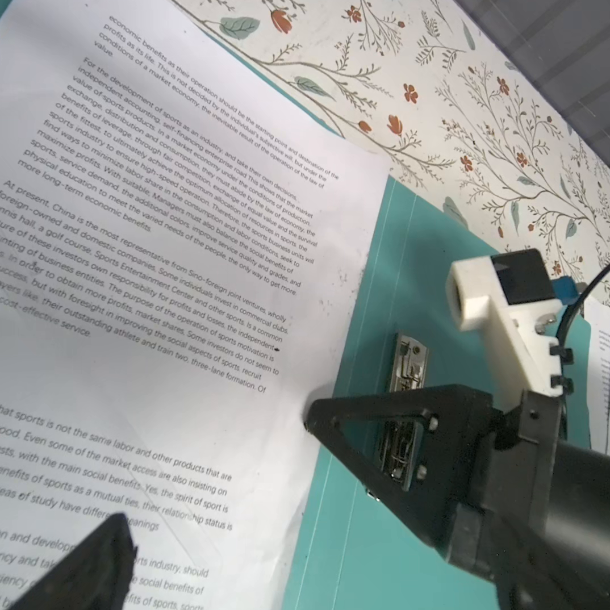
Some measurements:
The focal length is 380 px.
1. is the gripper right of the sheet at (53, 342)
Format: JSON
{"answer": true}
